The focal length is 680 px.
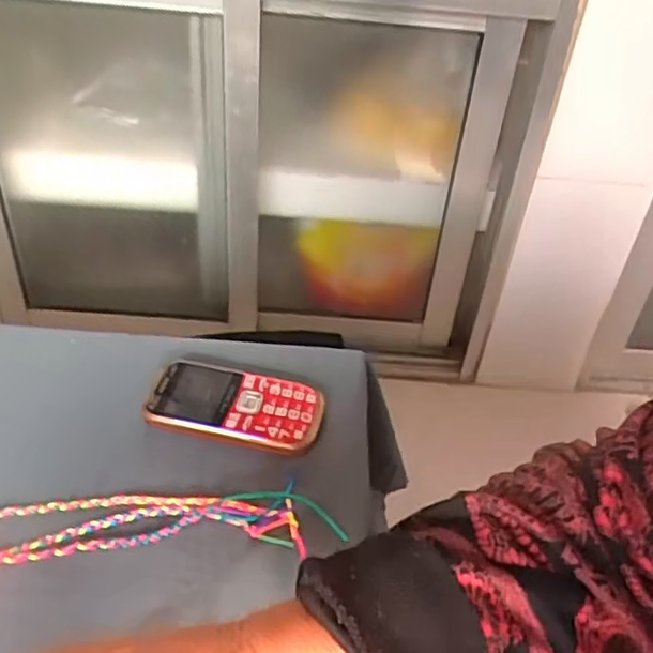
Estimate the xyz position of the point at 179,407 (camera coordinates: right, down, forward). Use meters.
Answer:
(-0.108, 0.059, 0.504)

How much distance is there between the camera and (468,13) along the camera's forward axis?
90.4 cm

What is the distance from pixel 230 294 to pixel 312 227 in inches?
7.78

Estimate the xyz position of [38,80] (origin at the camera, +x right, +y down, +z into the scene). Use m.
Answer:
(-0.393, -0.335, 0.933)

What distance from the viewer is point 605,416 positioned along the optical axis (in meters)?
1.291

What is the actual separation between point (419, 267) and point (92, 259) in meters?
0.563

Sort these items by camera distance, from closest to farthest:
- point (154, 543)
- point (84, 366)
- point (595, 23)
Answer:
point (154, 543), point (84, 366), point (595, 23)

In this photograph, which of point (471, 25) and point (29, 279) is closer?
point (471, 25)

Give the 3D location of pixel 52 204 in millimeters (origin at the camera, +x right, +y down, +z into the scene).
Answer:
(-424, -189, 1062)

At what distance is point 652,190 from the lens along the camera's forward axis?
3.727 feet

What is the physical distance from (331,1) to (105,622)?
2.565 ft

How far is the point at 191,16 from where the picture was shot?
2.909ft

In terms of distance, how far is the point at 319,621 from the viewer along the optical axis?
258 millimetres

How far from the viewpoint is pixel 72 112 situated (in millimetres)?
958

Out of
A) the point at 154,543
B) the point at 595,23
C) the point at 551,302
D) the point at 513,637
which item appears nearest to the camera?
the point at 513,637

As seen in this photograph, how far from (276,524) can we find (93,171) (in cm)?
78.5

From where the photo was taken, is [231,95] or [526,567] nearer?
[526,567]

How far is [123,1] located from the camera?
0.899 metres

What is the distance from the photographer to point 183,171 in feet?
3.360

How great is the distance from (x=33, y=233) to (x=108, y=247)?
0.374 feet

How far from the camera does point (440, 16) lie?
35.56 inches

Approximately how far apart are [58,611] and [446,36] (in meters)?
0.882

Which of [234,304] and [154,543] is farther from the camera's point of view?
[234,304]
